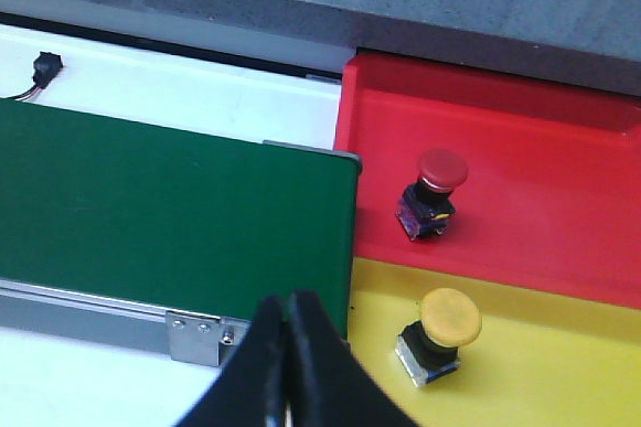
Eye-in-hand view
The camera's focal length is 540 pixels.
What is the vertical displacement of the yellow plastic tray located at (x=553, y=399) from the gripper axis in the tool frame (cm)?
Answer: 20.4cm down
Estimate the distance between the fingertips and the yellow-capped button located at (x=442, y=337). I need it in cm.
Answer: 24.0cm
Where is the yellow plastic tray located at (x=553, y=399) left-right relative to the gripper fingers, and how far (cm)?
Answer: 18.4cm to the right
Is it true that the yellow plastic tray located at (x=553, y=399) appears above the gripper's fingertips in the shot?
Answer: no
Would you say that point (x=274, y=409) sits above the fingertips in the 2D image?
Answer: no
